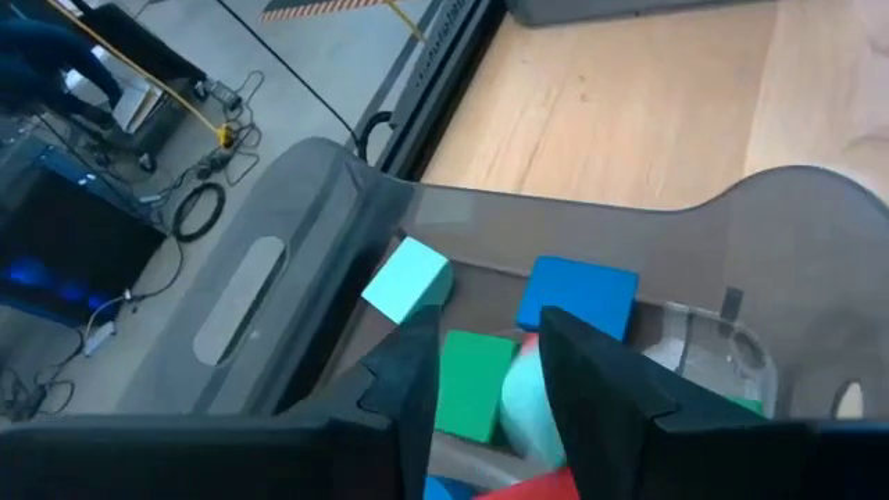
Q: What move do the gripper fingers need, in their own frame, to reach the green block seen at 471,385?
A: 0.002 m left, then 0.045 m down, then 0.041 m forward
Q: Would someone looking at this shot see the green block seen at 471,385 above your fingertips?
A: no
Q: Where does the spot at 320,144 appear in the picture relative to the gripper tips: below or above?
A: above
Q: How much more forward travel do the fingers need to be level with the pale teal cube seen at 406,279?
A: 0.090 m
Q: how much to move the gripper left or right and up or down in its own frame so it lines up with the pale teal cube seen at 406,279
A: 0.029 m left, then 0.024 m down
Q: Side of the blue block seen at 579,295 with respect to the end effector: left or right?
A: right
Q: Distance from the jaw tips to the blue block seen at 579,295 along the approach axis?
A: 0.050 m
